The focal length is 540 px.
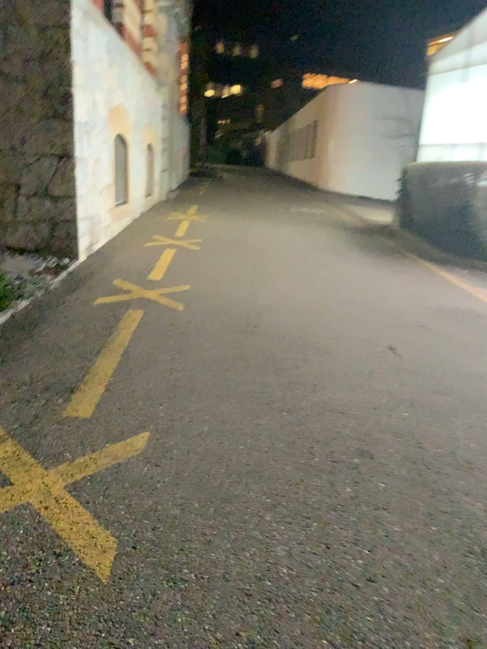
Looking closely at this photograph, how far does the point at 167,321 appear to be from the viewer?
4477 mm

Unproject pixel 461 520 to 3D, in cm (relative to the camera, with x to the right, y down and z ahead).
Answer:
(93, 86, 228)

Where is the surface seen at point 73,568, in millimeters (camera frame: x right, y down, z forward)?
(-584, 867, 1856)

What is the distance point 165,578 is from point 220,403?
139 cm

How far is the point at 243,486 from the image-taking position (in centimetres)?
239

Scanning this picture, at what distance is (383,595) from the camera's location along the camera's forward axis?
6.05 feet

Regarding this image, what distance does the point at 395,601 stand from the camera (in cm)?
183

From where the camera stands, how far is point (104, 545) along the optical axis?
6.44 feet

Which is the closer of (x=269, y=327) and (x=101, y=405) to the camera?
(x=101, y=405)

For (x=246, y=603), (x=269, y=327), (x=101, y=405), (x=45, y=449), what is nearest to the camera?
(x=246, y=603)

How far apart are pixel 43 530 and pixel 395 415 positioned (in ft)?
6.74

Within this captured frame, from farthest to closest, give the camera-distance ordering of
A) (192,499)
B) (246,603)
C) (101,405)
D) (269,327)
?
(269,327) > (101,405) > (192,499) > (246,603)

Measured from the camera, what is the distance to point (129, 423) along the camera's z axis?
285 cm

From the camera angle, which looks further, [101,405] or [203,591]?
[101,405]

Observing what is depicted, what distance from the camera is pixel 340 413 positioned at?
3.18m

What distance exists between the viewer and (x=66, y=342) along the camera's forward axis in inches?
153

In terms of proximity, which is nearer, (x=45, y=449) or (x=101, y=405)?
(x=45, y=449)

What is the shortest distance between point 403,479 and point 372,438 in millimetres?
380

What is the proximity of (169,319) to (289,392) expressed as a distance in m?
1.54

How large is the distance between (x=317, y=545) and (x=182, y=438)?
0.95 meters

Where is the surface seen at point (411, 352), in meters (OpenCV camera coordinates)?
(1.35, 0.28, 4.31)

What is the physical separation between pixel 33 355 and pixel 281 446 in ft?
6.16

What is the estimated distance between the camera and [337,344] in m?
4.31
